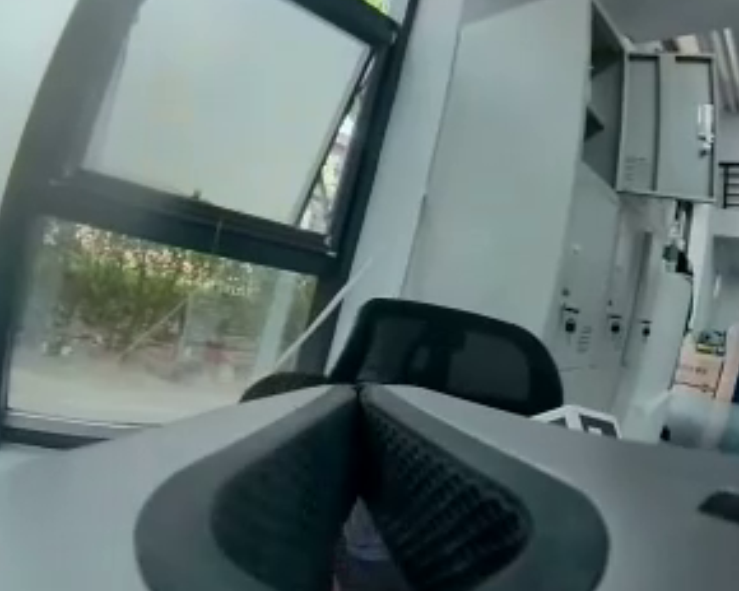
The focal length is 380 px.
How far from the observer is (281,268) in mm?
1229

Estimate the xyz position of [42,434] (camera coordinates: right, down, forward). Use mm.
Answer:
(-902, 443, 908)

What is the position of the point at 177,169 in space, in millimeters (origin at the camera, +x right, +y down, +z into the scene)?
(-618, -380, 1097)

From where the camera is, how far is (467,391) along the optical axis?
0.560 meters

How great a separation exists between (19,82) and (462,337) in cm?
119.4

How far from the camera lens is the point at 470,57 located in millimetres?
981

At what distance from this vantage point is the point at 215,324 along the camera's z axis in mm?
1229

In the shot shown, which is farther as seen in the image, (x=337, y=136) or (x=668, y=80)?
(x=337, y=136)

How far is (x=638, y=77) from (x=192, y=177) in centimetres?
141.4

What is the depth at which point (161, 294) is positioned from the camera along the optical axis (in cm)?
109.8

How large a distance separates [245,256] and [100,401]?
0.650 metres

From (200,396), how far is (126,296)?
1.393 feet

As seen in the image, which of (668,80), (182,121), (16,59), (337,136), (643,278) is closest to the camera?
(16,59)

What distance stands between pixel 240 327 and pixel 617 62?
147.3 cm

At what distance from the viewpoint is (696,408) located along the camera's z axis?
361.5 cm

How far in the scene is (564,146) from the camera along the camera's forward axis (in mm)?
743

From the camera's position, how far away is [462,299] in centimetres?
93.8

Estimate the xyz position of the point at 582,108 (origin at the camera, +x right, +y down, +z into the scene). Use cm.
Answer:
(47.8, -39.1, 71.6)

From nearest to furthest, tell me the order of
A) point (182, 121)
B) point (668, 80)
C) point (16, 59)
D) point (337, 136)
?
point (16, 59)
point (668, 80)
point (182, 121)
point (337, 136)

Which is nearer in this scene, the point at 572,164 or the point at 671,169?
the point at 572,164

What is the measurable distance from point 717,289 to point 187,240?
7549 millimetres

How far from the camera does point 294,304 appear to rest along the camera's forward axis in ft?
4.534

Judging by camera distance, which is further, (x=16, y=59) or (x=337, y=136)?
(x=337, y=136)
